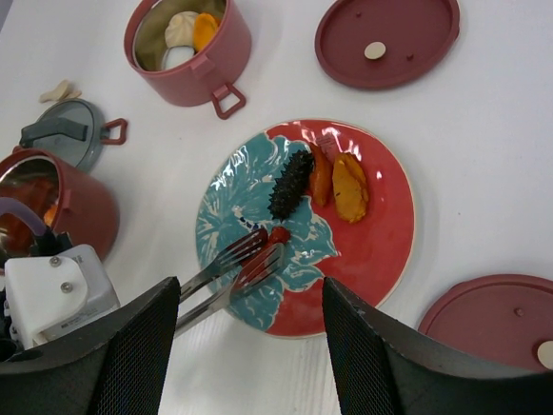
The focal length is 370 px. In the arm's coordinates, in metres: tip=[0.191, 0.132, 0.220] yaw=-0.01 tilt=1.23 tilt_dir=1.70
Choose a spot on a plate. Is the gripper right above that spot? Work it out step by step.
Plate: pixel (364, 254)
Spot straight below the gripper: (336, 326)
Gap right in the image: about 0.030 m
Gap up in the image: about 0.059 m
Image right, in the arm's axes = (cos(yaw), sin(yaw)) = (cos(-0.01), sin(-0.01)) = (1.000, -0.010)
Image up, in the arm's axes = (-sin(yaw), cos(yaw)) = (0.010, 1.000)
Move = gap right * image right + gap up * image up = 0.030 * (1.000, -0.010) + 0.059 * (0.010, 1.000) = (0.031, 0.059) m
Goal = tip + move = (0.191, 0.132) + (0.031, 0.059) = (0.222, 0.191) m
Length of the move = sqrt(0.031^2 + 0.059^2) = 0.067 m
Lined up (within 0.02 m)? 0.067 >= 0.02, so no
